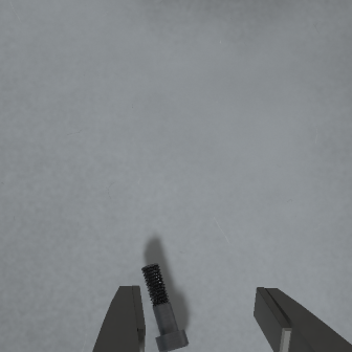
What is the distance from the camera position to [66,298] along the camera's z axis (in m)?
0.246

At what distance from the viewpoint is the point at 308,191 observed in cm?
30.0

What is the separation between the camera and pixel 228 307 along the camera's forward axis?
0.863ft

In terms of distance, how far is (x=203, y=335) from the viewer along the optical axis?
0.834ft

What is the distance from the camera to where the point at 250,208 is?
0.288 meters

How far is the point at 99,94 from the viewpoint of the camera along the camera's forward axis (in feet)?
0.972

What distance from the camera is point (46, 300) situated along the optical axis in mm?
244

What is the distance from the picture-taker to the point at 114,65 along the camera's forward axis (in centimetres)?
30.6

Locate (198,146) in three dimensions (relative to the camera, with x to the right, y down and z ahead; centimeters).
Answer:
(1.3, -1.8, 29.7)

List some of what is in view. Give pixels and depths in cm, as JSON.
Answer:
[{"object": "bolt", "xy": [163, 311], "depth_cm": 24.2}]

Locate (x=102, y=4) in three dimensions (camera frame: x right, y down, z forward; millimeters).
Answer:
(-49, -112, 322)
